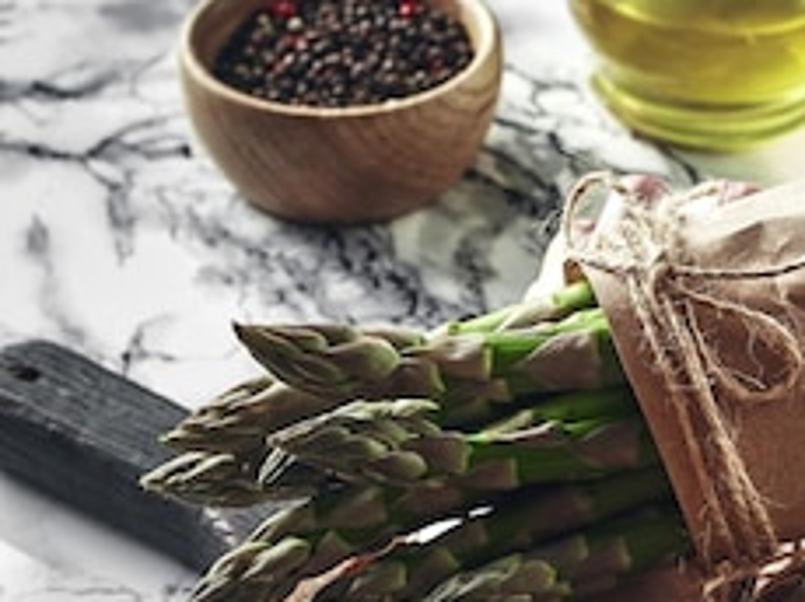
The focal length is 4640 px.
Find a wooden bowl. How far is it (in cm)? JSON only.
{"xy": [341, 138], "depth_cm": 118.0}
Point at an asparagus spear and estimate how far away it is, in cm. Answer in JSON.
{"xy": [435, 565], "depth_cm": 97.4}
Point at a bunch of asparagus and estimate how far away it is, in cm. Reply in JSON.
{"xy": [565, 435], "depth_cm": 98.7}
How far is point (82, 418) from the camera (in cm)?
109.9
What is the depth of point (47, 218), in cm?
121.9
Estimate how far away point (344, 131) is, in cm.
117.9
